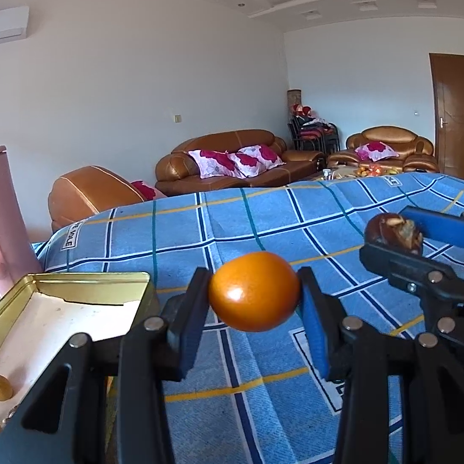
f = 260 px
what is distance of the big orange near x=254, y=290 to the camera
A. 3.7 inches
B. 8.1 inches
A

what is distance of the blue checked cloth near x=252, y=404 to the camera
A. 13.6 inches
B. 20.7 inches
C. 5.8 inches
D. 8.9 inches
C

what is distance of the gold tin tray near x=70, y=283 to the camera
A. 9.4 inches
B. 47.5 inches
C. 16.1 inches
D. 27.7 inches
A

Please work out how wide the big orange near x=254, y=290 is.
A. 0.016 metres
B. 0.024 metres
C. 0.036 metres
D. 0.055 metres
C

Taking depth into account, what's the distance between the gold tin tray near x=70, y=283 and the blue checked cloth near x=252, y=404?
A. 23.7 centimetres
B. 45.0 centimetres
A

